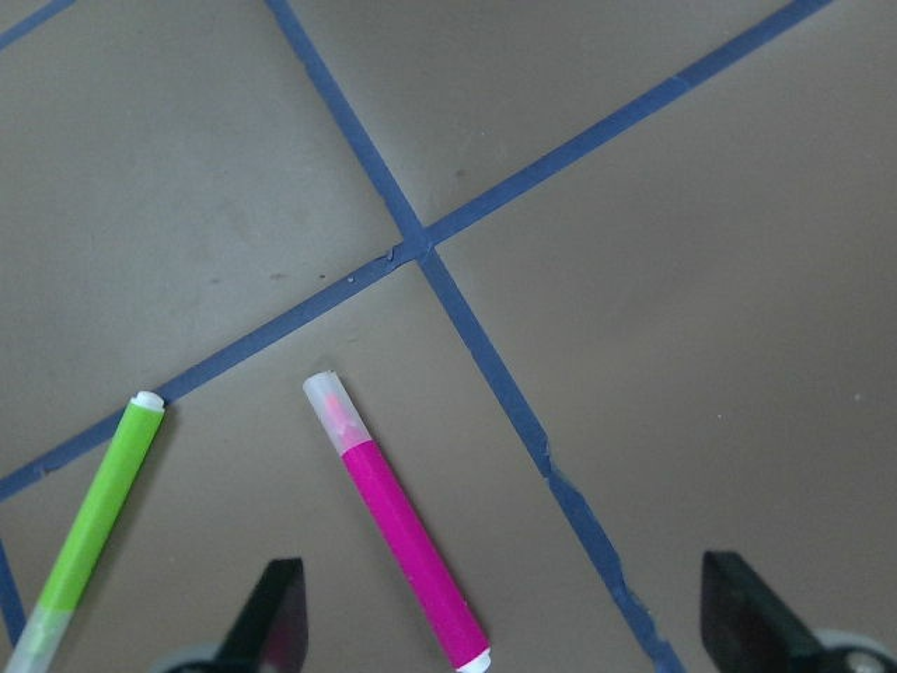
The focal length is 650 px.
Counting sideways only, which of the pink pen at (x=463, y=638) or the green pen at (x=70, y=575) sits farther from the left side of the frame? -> The pink pen
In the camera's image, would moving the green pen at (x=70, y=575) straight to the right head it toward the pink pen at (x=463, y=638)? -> Yes
